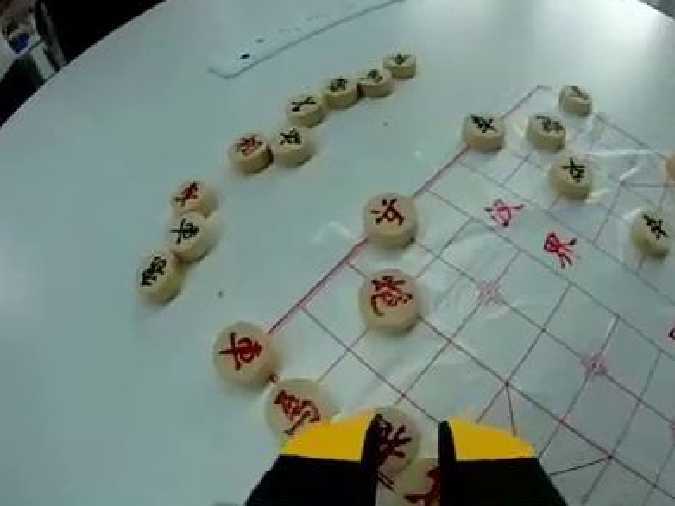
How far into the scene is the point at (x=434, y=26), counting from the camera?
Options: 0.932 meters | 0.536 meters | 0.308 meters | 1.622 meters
0.308 meters
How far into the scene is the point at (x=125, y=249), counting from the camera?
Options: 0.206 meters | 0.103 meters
0.206 meters
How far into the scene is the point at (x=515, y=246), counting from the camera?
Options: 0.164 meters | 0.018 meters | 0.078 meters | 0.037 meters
0.164 meters
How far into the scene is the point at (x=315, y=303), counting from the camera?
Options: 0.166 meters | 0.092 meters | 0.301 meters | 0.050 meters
0.166 meters
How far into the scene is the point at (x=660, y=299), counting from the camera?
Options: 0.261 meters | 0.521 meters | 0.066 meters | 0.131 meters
0.131 meters
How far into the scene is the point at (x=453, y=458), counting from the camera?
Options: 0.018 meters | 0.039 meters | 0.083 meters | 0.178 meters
0.083 meters
